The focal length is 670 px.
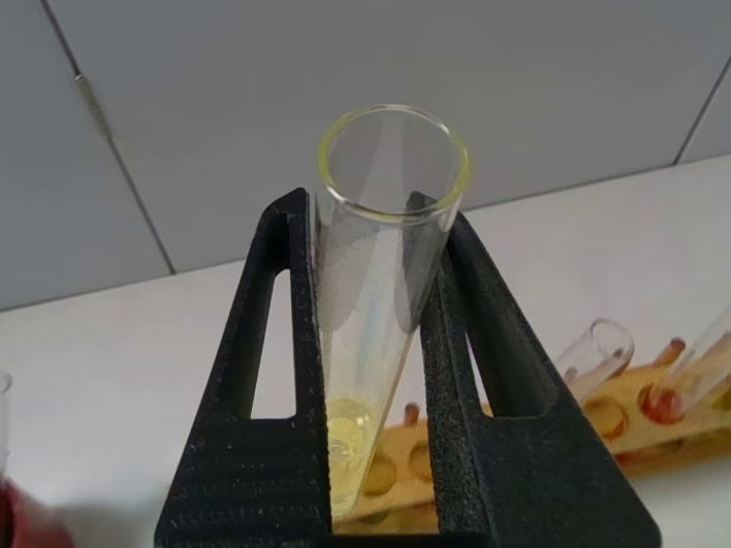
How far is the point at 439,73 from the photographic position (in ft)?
1.327

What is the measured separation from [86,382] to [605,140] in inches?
16.42

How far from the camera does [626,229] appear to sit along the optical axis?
0.526 metres

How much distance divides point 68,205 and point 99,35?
135 mm

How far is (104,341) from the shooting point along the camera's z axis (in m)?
0.477

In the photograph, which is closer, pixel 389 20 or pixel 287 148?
pixel 389 20

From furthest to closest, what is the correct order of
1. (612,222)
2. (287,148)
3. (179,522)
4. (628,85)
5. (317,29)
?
(612,222) > (628,85) > (287,148) > (317,29) > (179,522)

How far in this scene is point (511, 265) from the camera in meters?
0.509

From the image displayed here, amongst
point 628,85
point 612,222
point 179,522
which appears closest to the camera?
point 179,522

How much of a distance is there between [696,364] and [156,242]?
1.123 ft

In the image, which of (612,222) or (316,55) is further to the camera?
(612,222)

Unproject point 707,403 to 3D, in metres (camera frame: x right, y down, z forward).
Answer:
(0.173, 0.065, 0.357)

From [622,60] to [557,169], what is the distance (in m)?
0.104

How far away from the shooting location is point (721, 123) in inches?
20.62

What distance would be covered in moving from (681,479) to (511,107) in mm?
252

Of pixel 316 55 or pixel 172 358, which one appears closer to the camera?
pixel 316 55

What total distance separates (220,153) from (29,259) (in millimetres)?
164

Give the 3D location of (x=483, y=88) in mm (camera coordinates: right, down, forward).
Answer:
(74, -118, 425)

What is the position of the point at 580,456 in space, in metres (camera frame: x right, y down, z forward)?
(0.024, 0.021, 0.079)

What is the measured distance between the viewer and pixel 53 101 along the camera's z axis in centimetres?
34.6

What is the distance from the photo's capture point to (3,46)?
1.022 ft

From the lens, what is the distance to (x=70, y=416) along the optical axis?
1.464 feet

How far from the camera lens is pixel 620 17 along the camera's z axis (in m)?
0.406
